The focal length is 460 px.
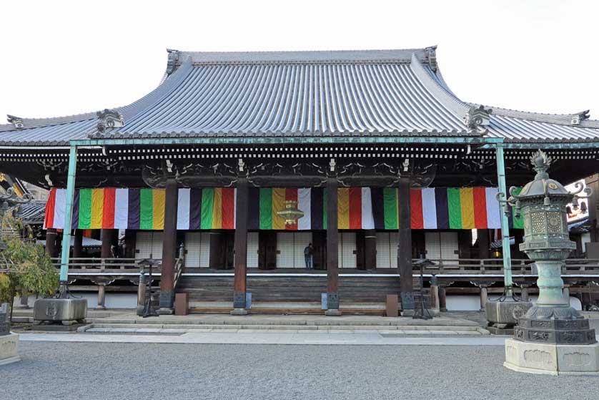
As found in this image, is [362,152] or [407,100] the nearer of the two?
[362,152]

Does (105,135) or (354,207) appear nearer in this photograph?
(105,135)

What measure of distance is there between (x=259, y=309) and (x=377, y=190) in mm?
5924

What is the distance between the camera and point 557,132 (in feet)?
46.6

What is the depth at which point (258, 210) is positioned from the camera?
1656 cm

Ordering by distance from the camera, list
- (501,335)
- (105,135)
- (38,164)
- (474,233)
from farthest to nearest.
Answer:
(474,233) > (38,164) > (105,135) > (501,335)

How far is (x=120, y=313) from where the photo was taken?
14.8 meters

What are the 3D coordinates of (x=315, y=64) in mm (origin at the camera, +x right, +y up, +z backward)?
(833, 7000, -23672)

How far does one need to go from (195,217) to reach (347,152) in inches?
242

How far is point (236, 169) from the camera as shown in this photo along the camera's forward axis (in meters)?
14.6

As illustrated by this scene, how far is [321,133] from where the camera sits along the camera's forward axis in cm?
1275

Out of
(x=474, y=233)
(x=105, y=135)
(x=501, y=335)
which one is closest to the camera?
(x=501, y=335)

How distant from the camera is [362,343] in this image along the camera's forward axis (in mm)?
9758

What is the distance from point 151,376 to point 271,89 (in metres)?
15.9

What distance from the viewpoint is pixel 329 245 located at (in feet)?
45.6

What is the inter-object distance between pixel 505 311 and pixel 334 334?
415cm

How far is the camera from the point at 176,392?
5.55m

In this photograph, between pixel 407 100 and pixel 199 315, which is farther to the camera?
pixel 407 100

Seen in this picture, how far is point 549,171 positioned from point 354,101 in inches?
299

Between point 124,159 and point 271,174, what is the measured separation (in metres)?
4.68

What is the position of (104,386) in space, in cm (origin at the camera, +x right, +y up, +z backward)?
(-250, -239, -587)

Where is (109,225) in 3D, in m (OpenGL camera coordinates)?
(-6.87, -0.93, -16.48)

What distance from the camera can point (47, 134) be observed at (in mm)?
14914
